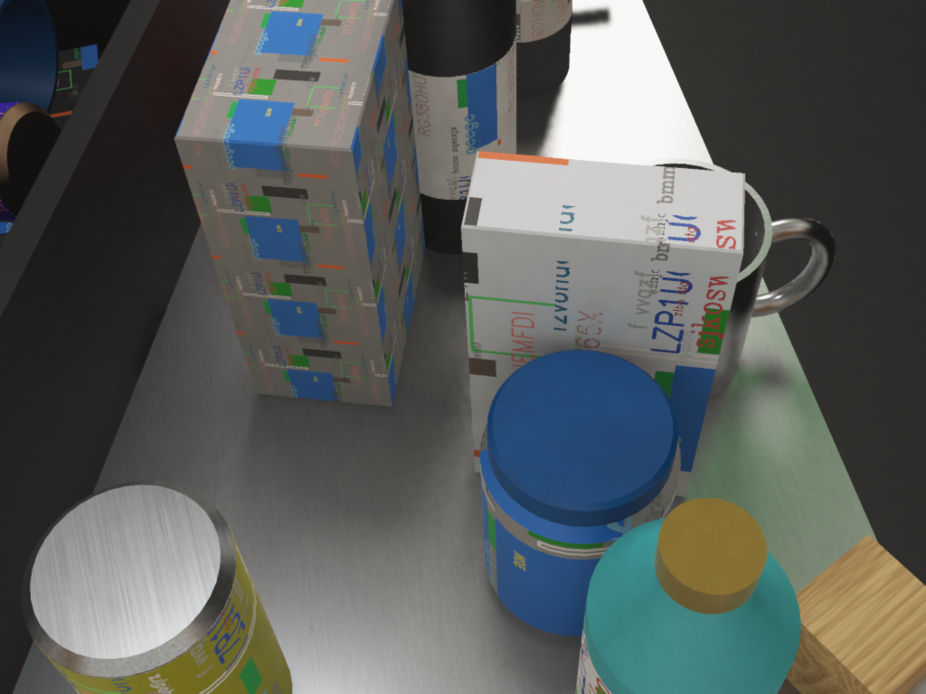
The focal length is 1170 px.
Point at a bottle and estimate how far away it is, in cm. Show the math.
Pixel: (689, 608)
Endpoints: (587, 595), (795, 595)
Apparent size = 795 - 587 = 208 px
Real size ≈ 6.4 cm
Depth = focal length · real size / apparent size = 1170 · 6.4 / 208 = 36.0 cm
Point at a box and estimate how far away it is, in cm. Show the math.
Pixel: (600, 274)
Endpoints: (466, 314), (722, 335)
Apparent size = √((722 - 466)² + (335 - 314)²) = 257 px
Real size ≈ 9.1 cm
Depth = focal length · real size / apparent size = 1170 · 9.1 / 257 = 41.4 cm
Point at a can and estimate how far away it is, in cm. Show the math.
Pixel: (149, 598)
Endpoints: (22, 586), (254, 586)
Apparent size = 254 - 22 = 232 px
Real size ≈ 7.1 cm
Depth = focal length · real size / apparent size = 1170 · 7.1 / 232 = 35.8 cm
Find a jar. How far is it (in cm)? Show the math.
Pixel: (571, 477)
Endpoints: (482, 492), (675, 492)
Apparent size = 675 - 482 = 193 px
Real size ≈ 6.7 cm
Depth = focal length · real size / apparent size = 1170 · 6.7 / 193 = 40.6 cm
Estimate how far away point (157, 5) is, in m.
0.524
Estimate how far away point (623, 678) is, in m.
0.349
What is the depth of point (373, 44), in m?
0.436
